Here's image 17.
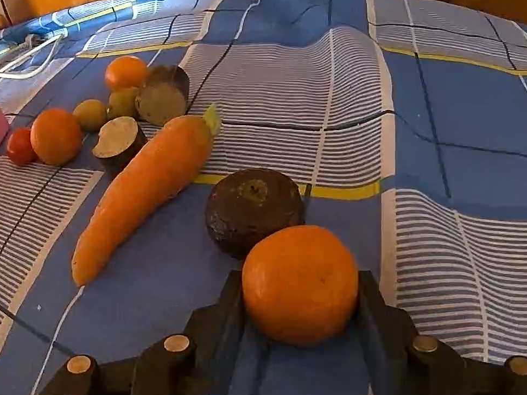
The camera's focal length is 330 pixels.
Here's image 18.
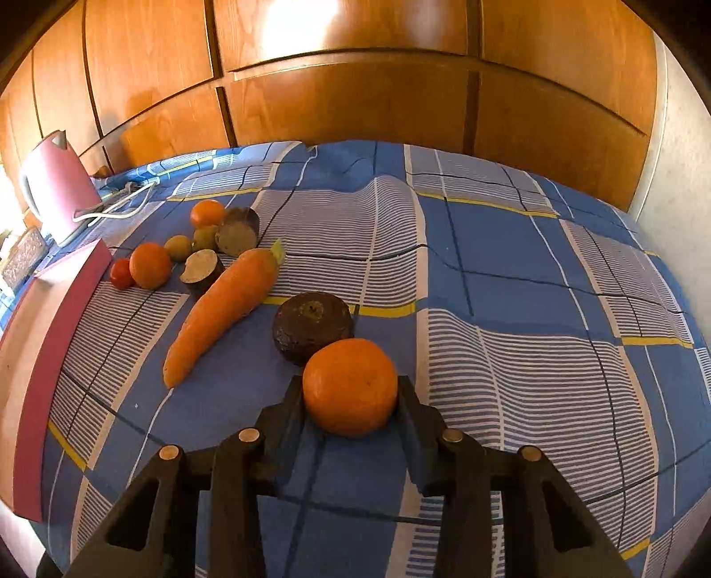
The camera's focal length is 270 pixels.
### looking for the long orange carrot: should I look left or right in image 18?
Left

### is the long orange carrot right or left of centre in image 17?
Left

